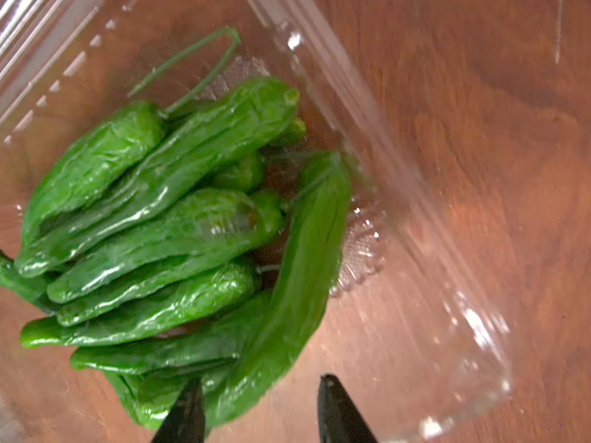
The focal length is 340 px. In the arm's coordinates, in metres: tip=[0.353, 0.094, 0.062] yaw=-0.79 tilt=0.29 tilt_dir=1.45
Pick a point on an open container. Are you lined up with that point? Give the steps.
Open container: pixel (425, 307)
Where the gripper would land: (280, 369)
Error right in the image ≈ 0.052 m
Error up in the image ≈ 0.004 m
Image right, in the arm's axes = (cos(yaw), sin(yaw)) = (cos(-0.79), sin(-0.79)) = (0.704, -0.710)
Image up, in the arm's axes = (-sin(yaw), cos(yaw)) = (0.710, 0.704)
Move = error right × image right + error up × image up = 0.052 × (0.704, -0.710) + 0.004 × (0.710, 0.704) = (0.039, -0.034) m
New position = tip + move = (0.353, 0.094) + (0.039, -0.034) = (0.392, 0.060) m
Distance to move = √(0.039² + (-0.034)²) = 0.052 m
Lined up (within 0.02 m)? 0.052 ≥ 0.02, so no
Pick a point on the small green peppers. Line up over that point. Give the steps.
Small green peppers: pixel (164, 233)
Where the gripper would land: (280, 369)
Error right in the image ≈ -0.040 m
Error up in the image ≈ 0.038 m
Image right, in the arm's axes = (cos(yaw), sin(yaw)) = (cos(-0.79), sin(-0.79)) = (0.704, -0.710)
Image up, in the arm's axes = (-sin(yaw), cos(yaw)) = (0.710, 0.704)
Move = error right × image right + error up × image up = -0.040 × (0.704, -0.710) + 0.038 × (0.710, 0.704) = (-0.001, 0.055) m
New position = tip + move = (0.353, 0.094) + (-0.001, 0.055) = (0.352, 0.149) m
Distance to move = √((-0.001)² + 0.055²) = 0.055 m
Lined up to begin with (within 0.02 m)? 0.055 ≥ 0.02, so no
